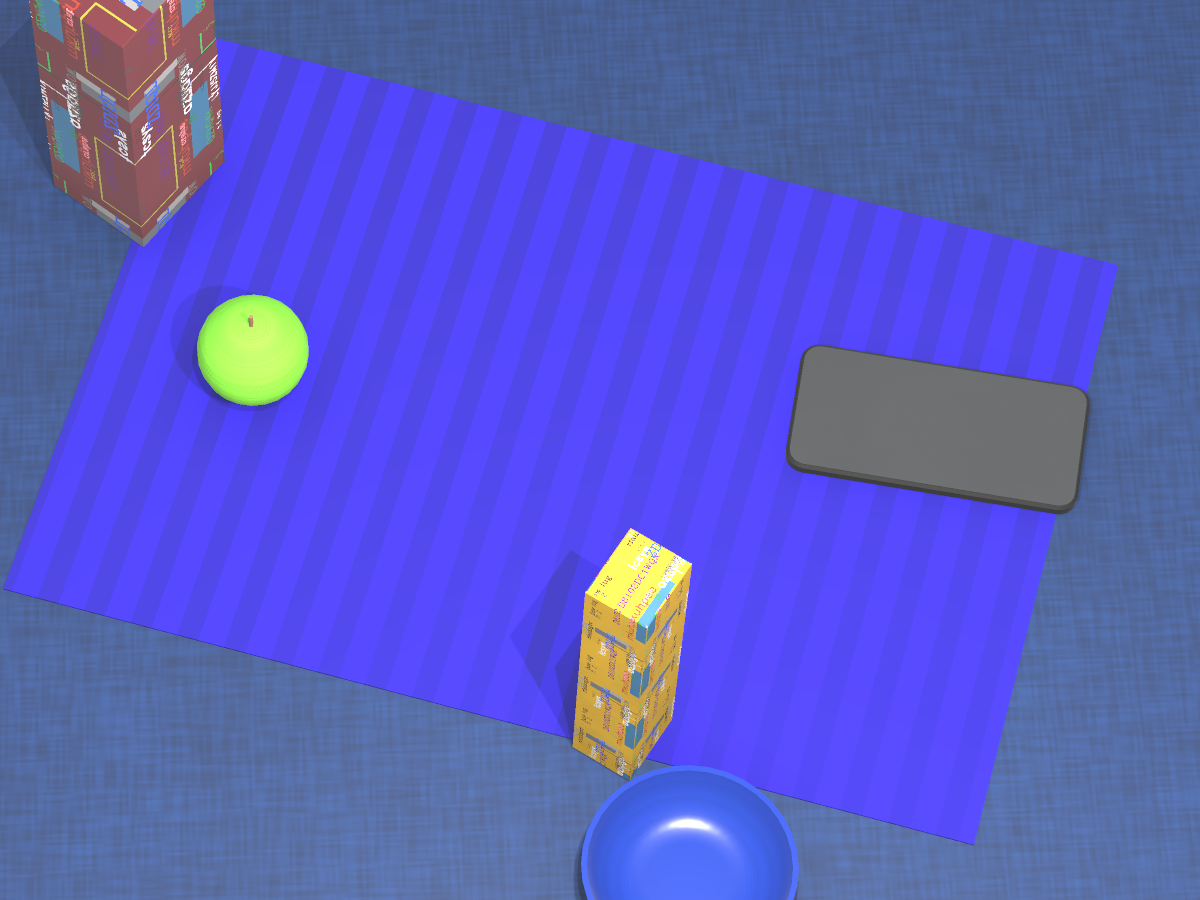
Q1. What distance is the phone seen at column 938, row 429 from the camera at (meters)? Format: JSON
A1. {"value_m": 2.46}

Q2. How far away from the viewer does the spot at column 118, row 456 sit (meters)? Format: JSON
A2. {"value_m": 2.44}

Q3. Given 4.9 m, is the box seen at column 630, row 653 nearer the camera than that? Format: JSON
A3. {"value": true}

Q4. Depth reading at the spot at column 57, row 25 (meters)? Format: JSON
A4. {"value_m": 2.35}

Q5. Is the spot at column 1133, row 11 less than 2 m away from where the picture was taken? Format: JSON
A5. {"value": false}

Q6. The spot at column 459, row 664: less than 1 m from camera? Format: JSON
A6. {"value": false}

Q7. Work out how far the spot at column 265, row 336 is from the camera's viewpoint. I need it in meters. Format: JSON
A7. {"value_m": 2.42}

